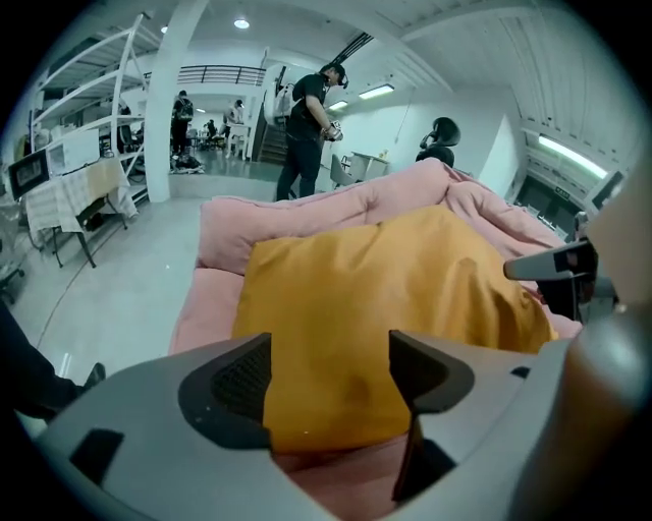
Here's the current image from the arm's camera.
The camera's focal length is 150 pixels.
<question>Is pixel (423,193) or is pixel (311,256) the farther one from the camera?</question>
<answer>pixel (423,193)</answer>
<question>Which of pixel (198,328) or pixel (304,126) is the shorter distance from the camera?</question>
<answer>pixel (198,328)</answer>
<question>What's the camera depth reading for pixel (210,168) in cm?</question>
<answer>162.4</answer>
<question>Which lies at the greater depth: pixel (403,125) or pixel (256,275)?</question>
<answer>pixel (403,125)</answer>
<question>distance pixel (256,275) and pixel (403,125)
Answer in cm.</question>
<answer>377.2</answer>
